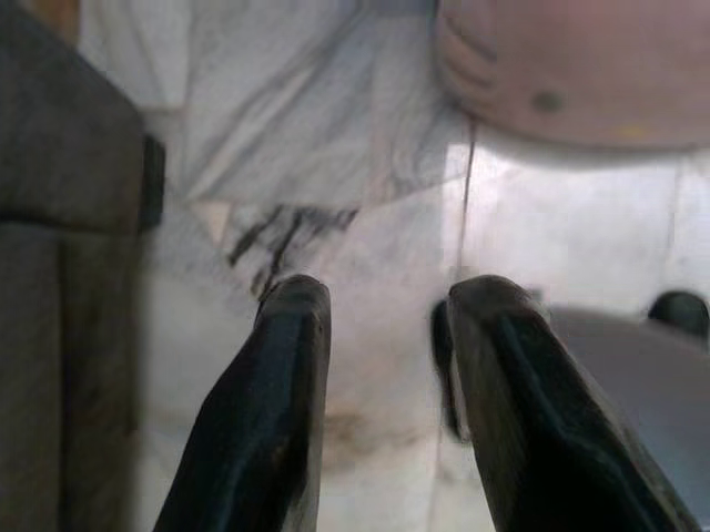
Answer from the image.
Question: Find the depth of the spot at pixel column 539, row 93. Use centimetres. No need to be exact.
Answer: The spot at pixel column 539, row 93 has a depth from the camera of 45 cm.

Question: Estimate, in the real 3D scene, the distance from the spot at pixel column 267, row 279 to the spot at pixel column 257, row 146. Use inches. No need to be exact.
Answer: Measured point to point, the spot at pixel column 267, row 279 and the spot at pixel column 257, row 146 are 8 in apart.

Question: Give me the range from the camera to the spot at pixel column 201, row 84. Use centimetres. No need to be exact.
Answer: The camera sees the spot at pixel column 201, row 84 at a depth of 66 cm.

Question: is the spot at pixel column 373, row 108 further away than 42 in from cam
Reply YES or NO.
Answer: NO

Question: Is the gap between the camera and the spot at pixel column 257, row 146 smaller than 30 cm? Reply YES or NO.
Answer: NO

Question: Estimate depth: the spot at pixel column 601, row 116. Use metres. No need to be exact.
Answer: The camera sees the spot at pixel column 601, row 116 at a depth of 0.46 m.

